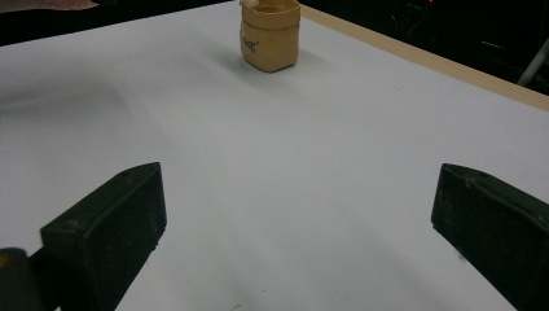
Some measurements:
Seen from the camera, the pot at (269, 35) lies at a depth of 33.6 centimeters.
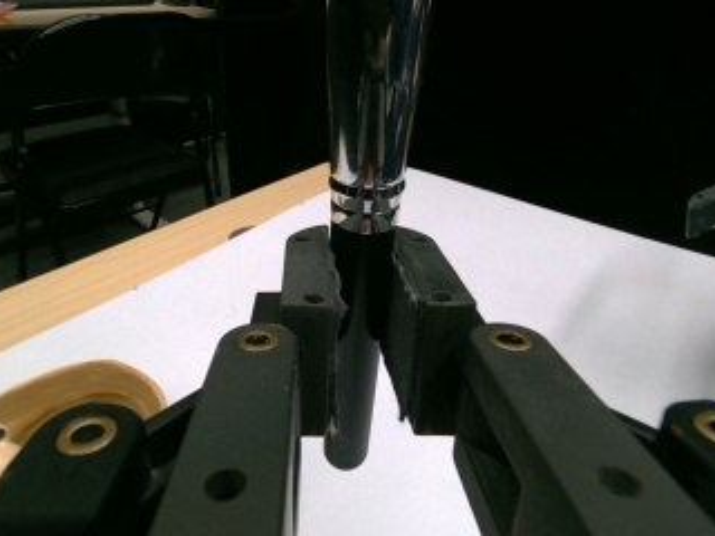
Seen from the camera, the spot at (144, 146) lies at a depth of 124.3 centimeters.
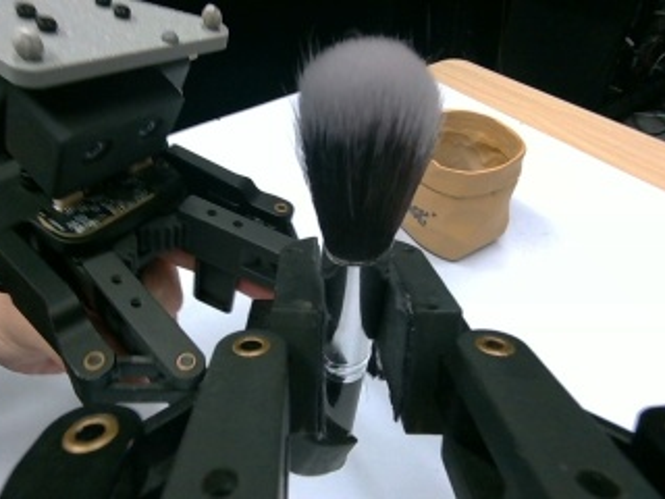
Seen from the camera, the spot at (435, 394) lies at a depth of 7.8 centimeters.
